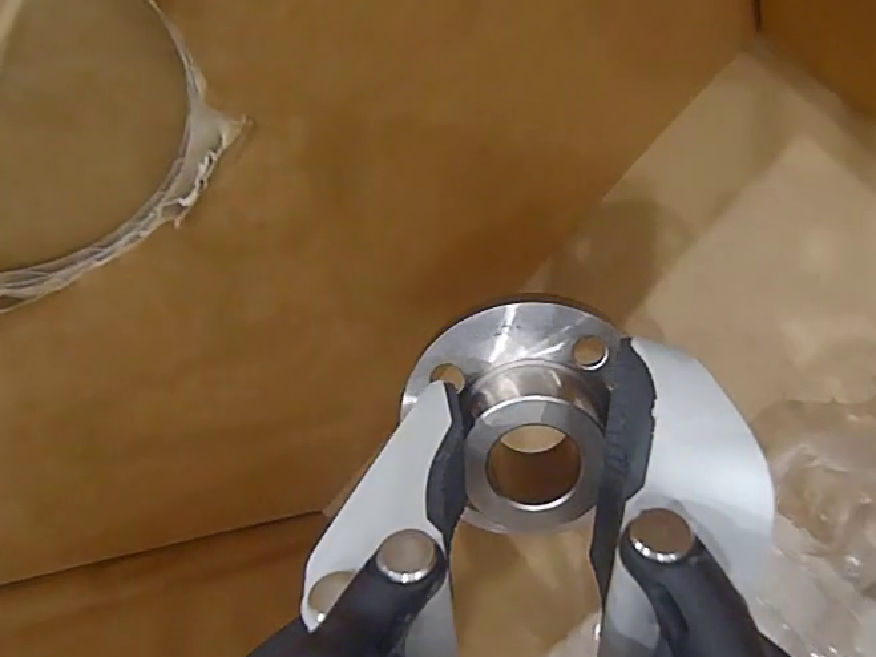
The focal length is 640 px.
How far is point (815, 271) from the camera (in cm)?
17.5
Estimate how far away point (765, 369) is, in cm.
18.0
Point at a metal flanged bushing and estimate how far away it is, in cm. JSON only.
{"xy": [527, 365], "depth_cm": 12.3}
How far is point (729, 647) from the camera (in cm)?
7.2
